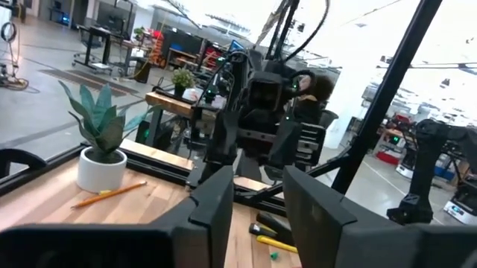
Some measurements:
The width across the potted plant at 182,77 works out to 17 cm.
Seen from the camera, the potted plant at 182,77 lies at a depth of 194 cm.
